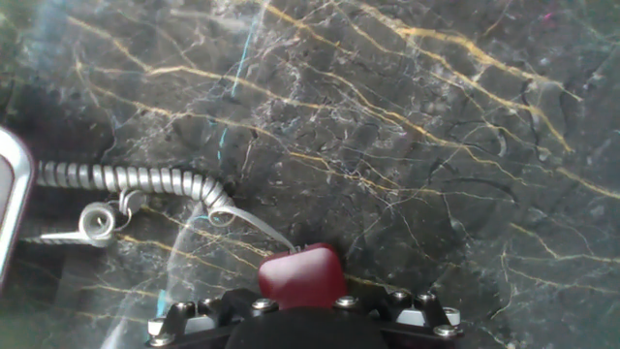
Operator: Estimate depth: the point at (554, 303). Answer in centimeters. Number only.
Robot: 28.2
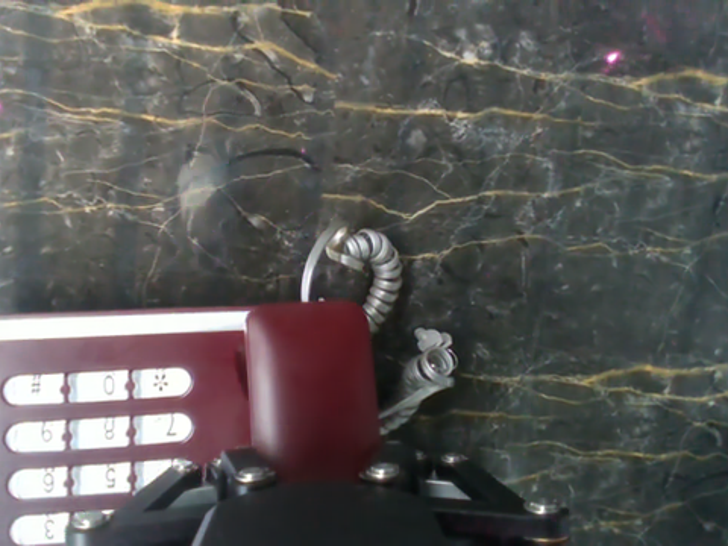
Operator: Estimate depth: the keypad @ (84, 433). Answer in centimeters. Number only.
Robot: 25.7
